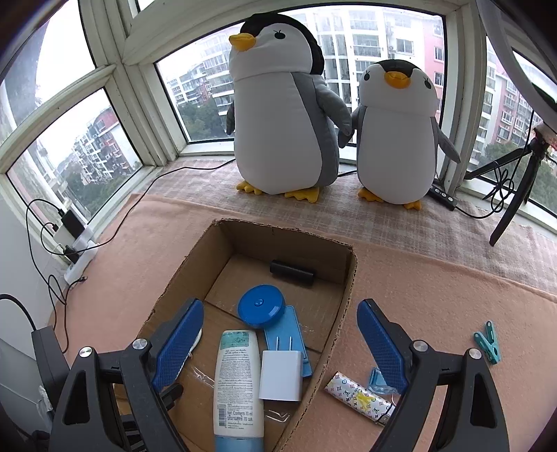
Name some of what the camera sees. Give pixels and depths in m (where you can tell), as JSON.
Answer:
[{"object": "flat light blue card", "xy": [290, 333], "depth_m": 0.200}, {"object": "teal clothes peg", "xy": [487, 342]}, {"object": "small black cylinder", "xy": [292, 273], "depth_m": 0.238}, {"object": "white patterned lighter", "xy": [362, 396], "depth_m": 0.150}]

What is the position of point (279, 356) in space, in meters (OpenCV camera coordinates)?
(0.000, 0.101, 0.169)

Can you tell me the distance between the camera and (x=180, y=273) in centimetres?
21.5

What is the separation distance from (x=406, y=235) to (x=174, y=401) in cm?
36.4

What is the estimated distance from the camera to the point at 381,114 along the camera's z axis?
21.2 cm

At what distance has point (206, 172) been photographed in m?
0.468

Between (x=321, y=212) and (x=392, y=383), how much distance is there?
276 millimetres

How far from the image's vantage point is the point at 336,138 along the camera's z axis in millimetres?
294

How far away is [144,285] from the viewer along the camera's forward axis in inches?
11.48

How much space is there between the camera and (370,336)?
9.0 cm

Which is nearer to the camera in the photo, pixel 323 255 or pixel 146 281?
pixel 323 255

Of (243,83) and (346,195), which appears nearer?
(243,83)

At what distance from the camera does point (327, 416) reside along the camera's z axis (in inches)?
5.97

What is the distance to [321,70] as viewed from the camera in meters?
0.228

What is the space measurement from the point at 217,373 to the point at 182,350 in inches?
4.85

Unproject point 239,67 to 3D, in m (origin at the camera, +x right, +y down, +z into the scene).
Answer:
(-0.054, -0.237, 0.218)

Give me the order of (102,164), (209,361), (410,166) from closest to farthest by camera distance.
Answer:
1. (209,361)
2. (410,166)
3. (102,164)

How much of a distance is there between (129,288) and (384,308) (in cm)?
37.7
